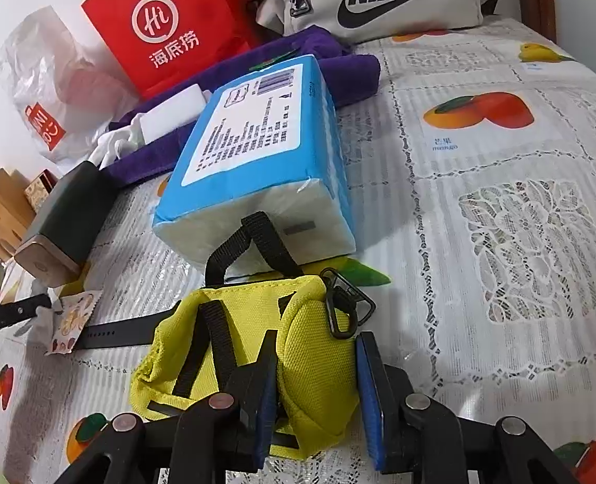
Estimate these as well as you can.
### which of the point at (243,151) and the yellow pouch at (313,363) does the camera see from farther away
The point at (243,151).

### For this image, determine the depth of the point at (129,278). Round it.
Roughly 0.23 metres.

### Depth-wise, which is further back, the point at (360,183) or the point at (283,173)?
The point at (360,183).

### The point at (141,425) — depth? Round it.
Roughly 0.06 metres.

### Between the point at (441,198) and the point at (157,137), which is nearer the lens?
The point at (441,198).

### What is the distance between the yellow pouch at (313,363) and the point at (360,183), measured point to point? Round it.
Roughly 0.12 metres.

